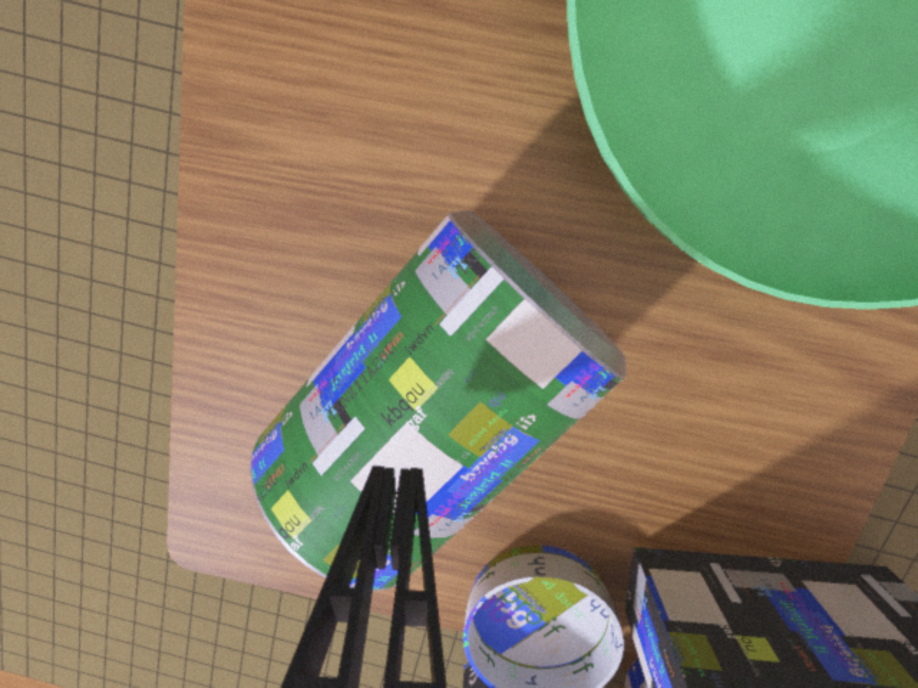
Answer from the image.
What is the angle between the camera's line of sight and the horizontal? 74 deg
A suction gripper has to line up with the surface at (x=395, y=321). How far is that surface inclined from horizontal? 48 deg
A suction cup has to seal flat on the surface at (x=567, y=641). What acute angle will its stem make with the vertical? 0 deg
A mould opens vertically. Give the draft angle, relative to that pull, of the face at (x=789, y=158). 68 deg
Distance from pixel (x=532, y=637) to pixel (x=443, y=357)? 171 mm
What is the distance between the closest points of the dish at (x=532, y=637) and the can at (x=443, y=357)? 39 mm
